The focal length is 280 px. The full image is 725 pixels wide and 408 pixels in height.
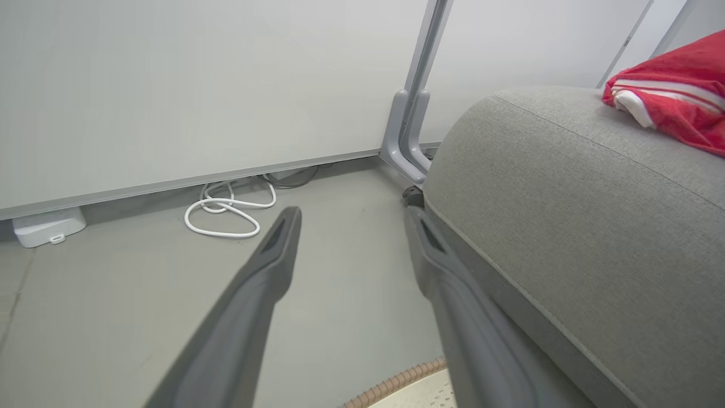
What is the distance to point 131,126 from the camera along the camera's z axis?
1.378ft

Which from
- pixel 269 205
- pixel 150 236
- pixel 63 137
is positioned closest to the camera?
pixel 63 137

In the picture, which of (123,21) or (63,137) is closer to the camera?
(123,21)

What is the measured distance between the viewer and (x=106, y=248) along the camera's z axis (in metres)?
0.461

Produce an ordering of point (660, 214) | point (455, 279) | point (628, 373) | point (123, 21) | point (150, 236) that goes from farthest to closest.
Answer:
point (150, 236), point (123, 21), point (628, 373), point (660, 214), point (455, 279)

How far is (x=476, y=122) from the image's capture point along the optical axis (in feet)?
1.414

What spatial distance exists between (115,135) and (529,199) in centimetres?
61.3

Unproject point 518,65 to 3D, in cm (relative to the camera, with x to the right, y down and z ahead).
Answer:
(48.6, -40.5, 85.2)

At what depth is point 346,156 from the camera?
27.95 inches

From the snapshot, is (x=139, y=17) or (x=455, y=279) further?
(x=139, y=17)

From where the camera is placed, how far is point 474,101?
84.9 cm

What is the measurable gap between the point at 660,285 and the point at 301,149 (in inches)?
23.52

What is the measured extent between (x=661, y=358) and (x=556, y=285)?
0.382 feet

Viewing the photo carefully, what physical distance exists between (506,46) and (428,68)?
29.0 cm

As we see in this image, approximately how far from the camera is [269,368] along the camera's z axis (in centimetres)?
37.2

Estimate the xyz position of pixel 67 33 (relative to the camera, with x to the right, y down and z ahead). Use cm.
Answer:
(-36.8, -20.2, 31.9)

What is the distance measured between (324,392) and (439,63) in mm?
712

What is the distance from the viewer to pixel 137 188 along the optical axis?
18.94 inches

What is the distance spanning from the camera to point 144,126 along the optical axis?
1.412 ft

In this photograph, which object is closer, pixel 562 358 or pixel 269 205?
pixel 562 358

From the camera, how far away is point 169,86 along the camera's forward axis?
0.415 m

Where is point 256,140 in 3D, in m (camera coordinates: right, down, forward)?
(-0.211, -0.108, 0.551)

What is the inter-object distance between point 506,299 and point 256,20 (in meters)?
0.587
